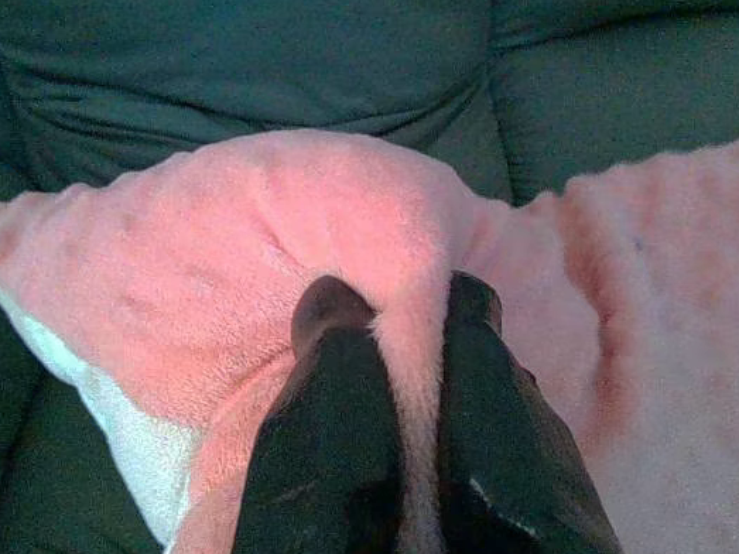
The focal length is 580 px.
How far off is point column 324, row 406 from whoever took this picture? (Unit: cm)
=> 6.4 cm
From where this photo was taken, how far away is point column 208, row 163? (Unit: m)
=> 0.134 m
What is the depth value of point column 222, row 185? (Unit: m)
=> 0.127 m
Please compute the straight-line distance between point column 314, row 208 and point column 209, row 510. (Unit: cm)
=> 5.8 cm
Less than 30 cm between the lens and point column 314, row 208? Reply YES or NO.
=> YES
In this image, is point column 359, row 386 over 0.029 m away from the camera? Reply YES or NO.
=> YES
